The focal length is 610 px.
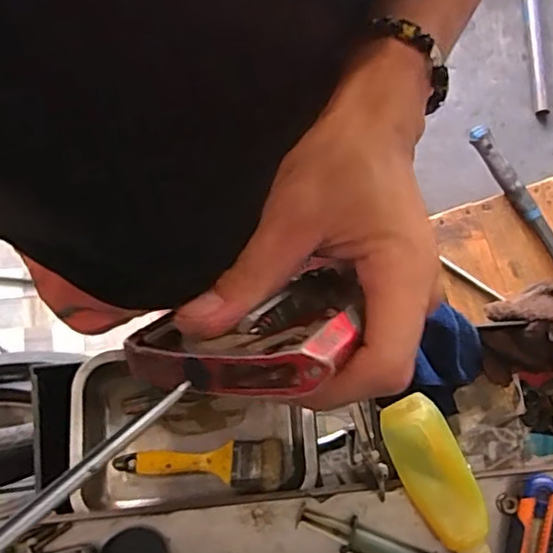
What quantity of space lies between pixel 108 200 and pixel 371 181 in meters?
0.20

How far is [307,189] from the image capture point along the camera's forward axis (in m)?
0.24

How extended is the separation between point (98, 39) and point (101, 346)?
1224 millimetres

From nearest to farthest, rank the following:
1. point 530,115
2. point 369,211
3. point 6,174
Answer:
point 369,211
point 6,174
point 530,115

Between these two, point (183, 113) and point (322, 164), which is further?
point (183, 113)

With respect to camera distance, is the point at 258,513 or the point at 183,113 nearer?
the point at 183,113

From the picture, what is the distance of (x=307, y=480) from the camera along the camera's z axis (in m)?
0.64

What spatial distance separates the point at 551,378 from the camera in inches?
31.58

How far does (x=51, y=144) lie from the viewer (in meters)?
0.38

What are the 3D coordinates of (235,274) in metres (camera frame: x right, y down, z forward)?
(-0.015, 0.000, 0.234)

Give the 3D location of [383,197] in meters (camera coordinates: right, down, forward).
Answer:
(0.043, -0.031, 0.242)

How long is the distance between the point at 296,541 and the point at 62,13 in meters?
0.43

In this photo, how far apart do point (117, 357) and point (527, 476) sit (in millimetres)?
470

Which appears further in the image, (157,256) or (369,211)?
(157,256)

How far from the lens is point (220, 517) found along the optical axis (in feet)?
1.74

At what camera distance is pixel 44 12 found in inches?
14.12

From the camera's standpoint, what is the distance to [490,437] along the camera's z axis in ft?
2.54

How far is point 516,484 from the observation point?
1.733 ft

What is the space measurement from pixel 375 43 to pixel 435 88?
0.147 feet

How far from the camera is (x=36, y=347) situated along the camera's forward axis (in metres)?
1.51

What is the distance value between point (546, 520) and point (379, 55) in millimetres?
418

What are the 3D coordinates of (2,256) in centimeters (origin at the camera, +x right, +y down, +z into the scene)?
(-63.8, -4.5, 150.8)

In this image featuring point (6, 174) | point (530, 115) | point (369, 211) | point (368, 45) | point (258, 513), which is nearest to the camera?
point (369, 211)
